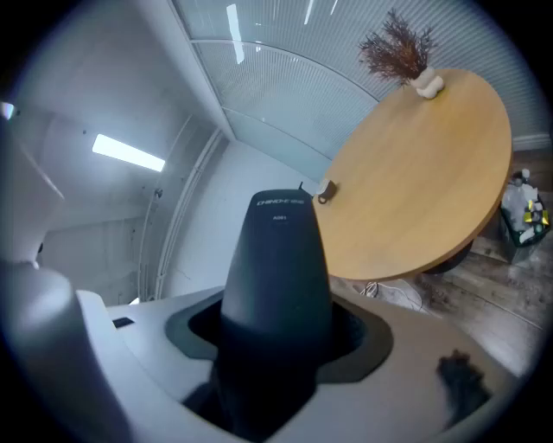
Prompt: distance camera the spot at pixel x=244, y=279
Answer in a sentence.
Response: The spot at pixel x=244, y=279 appears at a camera distance of 7.1 centimetres.

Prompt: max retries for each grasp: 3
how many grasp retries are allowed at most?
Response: up to 3 retries are allowed for each grasp.

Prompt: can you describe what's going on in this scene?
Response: it's a fisheye view of an indoor space with a wooden table, a vase of dried reddish-brown stems and a small dark cup on it. a big dark gripper part fills the lower middle, and there's a bin full of stuff on the floor to the right. ribbed glass panels and a pale wall are in the background.

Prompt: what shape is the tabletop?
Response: it's an oval with rounded edges.

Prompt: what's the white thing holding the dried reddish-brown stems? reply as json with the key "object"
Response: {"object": "vase"}

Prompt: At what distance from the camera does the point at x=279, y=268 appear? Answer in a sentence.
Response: In camera coordinates, the point at x=279, y=268 has a depth of 7.1 centimetres.

